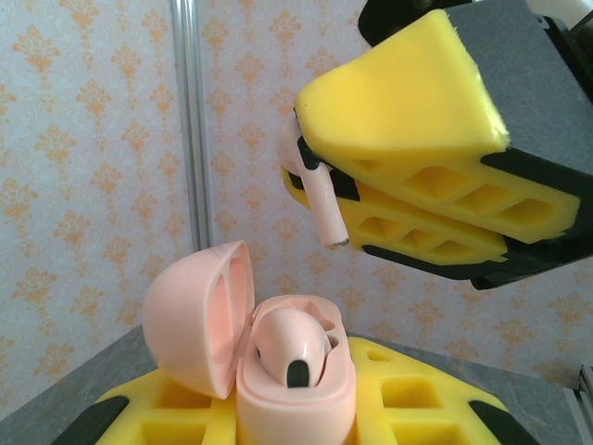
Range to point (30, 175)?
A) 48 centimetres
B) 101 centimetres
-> A
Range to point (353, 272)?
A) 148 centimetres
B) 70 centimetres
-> B
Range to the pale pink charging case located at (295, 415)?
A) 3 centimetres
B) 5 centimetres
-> B
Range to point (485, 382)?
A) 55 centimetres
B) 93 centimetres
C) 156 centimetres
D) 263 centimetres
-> A
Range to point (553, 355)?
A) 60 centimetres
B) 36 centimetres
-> A
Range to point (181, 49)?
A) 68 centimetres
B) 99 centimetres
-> A
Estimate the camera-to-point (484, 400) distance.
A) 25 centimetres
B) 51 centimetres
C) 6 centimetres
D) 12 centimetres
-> C
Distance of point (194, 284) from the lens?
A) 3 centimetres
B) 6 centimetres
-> B
